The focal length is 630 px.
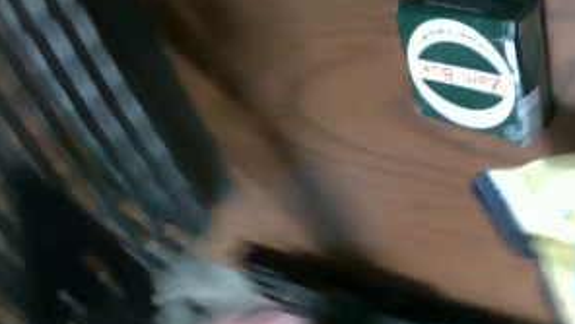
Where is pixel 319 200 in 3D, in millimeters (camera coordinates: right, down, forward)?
(27, 31, 505)

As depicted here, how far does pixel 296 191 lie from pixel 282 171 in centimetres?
2.0

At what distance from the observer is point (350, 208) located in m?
0.473

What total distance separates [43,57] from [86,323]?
209 mm

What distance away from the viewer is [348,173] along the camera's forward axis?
445 mm

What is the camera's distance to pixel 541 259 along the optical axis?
11.32 inches

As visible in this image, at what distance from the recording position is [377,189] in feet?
1.406

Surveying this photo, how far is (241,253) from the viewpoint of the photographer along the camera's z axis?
0.727m

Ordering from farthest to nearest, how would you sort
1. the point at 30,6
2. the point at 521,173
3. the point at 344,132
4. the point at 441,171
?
the point at 30,6 > the point at 344,132 > the point at 441,171 > the point at 521,173

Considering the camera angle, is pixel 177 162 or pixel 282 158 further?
pixel 177 162

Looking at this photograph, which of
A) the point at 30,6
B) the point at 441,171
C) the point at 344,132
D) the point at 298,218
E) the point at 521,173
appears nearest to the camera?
the point at 521,173

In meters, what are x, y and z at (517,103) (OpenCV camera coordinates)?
(0.098, -0.025, 0.256)

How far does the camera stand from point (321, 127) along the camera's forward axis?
434 millimetres

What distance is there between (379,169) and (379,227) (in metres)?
0.065

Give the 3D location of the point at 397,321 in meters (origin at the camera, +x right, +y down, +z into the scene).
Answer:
(0.087, 0.125, 0.489)

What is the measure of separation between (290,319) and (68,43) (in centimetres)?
30.0

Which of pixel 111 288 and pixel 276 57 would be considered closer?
pixel 111 288

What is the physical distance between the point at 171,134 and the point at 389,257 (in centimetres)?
21.3

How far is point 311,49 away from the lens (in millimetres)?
387

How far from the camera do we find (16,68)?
0.469 metres

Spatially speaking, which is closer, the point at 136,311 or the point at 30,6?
the point at 136,311

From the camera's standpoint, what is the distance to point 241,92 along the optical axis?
49.0cm

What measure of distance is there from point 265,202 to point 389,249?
6.21 inches
